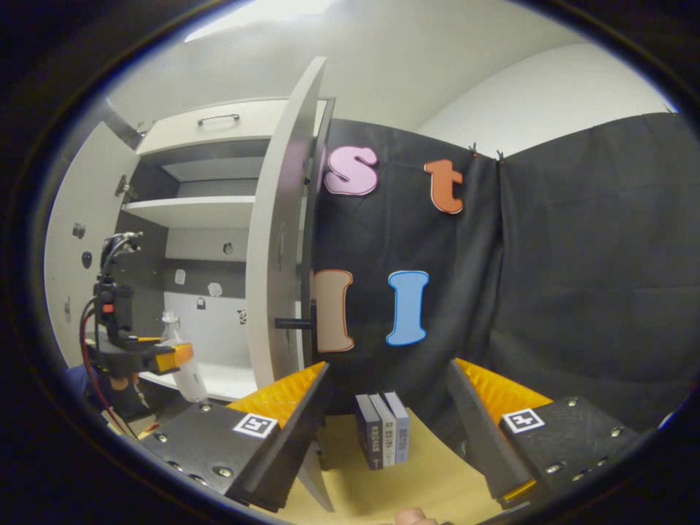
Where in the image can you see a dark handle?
(292, 321)

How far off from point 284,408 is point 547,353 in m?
0.675

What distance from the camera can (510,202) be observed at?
0.686 metres

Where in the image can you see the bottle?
(192,383)

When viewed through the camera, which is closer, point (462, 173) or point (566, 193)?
point (566, 193)

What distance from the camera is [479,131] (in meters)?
1.106

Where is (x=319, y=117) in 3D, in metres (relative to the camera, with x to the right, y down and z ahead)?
(-0.077, -0.339, 0.396)

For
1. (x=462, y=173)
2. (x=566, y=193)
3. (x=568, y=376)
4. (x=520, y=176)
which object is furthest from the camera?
(x=462, y=173)

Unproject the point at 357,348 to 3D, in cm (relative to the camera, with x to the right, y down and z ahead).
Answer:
(1.6, 28.2, 63.9)

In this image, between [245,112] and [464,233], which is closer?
[245,112]

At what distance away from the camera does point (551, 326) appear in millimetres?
432

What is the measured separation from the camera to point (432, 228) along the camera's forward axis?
0.704 m

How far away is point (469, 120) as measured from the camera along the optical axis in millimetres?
1224

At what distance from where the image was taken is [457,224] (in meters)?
0.719

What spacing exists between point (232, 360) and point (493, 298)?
848mm

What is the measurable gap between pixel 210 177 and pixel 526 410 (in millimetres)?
775

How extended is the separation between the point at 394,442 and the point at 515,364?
17.53 inches

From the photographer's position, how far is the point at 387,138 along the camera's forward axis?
797mm

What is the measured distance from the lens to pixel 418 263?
2.225 feet
